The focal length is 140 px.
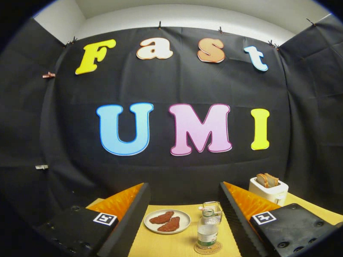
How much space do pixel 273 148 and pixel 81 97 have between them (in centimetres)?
127.0

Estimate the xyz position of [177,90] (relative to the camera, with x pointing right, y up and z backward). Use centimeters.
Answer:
(2.8, 23.1, -73.0)

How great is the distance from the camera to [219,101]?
29.14 inches

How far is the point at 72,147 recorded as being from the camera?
0.67 meters

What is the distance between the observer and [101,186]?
68.4cm

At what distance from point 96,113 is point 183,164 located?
560 mm

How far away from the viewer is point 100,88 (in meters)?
0.70

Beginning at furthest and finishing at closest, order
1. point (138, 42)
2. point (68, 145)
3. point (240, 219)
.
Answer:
1. point (138, 42)
2. point (68, 145)
3. point (240, 219)

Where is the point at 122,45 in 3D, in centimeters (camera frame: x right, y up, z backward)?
(-34.7, 63.5, -74.5)

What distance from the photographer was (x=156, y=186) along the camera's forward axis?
67.9 centimetres

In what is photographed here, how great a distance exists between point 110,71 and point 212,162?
83.0 cm

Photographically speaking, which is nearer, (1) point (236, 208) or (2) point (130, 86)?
(1) point (236, 208)

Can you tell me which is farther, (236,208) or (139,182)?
(139,182)

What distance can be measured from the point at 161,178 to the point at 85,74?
2.748 ft

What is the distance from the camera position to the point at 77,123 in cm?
67.5

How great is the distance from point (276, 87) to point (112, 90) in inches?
44.07

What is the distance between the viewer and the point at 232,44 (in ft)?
2.62

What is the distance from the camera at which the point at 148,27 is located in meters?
0.78

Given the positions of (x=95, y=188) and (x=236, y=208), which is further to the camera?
(x=95, y=188)

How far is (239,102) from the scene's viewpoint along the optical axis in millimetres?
751

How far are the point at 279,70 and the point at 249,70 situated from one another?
361 millimetres

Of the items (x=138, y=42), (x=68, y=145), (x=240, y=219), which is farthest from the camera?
(x=138, y=42)

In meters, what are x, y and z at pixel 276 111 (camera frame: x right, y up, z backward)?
(0.721, 0.141, -0.777)
